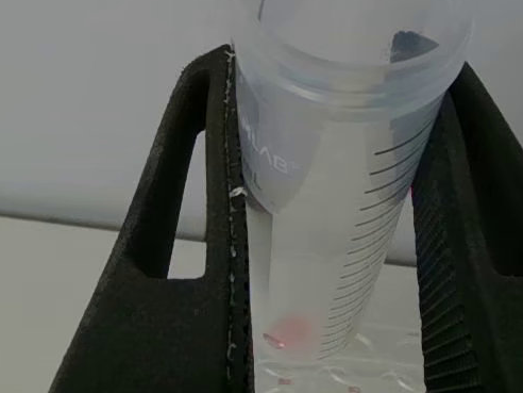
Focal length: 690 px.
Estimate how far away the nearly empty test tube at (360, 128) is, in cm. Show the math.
Actual size: about 2.2 cm
Endpoints: (239, 128), (431, 128)
Size in pixels = 431 - 239 = 192 px
Distance = focal length * actual size / size in pixels = 690 * 2.2 / 192 = 7.9 cm
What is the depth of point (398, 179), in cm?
8.4
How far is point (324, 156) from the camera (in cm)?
7.7
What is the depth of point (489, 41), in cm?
39.9
